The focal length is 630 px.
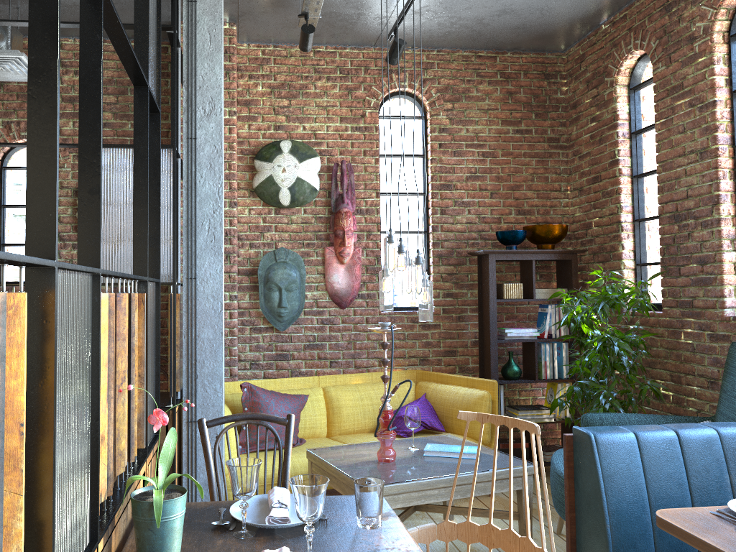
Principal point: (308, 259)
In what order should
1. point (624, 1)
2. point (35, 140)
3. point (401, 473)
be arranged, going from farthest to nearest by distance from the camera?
point (624, 1) > point (401, 473) > point (35, 140)

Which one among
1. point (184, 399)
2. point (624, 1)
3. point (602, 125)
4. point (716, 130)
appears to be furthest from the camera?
point (602, 125)

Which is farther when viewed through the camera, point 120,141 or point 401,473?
point 120,141

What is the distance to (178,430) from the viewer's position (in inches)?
129

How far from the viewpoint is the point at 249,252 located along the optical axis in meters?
4.84

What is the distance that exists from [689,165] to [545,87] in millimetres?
1667

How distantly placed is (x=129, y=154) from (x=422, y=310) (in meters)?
1.71

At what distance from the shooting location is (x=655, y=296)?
154 inches

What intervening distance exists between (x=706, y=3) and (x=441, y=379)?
2881 mm

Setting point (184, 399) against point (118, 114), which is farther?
point (118, 114)

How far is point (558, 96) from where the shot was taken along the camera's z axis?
518 centimetres

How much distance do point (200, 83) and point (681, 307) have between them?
3125mm

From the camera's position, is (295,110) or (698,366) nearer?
(698,366)

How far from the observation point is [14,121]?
4714 mm

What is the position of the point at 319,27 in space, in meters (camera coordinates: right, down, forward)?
(0.08, -1.71, 4.67)

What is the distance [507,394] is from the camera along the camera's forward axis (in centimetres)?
499

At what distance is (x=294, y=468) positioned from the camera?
3.72 metres

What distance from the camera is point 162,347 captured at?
4.74 m

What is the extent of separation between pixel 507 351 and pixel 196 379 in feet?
9.12

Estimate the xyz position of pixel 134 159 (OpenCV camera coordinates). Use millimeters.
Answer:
(-590, -339, 2155)

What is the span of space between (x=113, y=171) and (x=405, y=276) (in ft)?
5.03

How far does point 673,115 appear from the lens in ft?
12.8

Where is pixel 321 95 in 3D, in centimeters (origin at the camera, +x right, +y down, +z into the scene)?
(10, -129, 497)
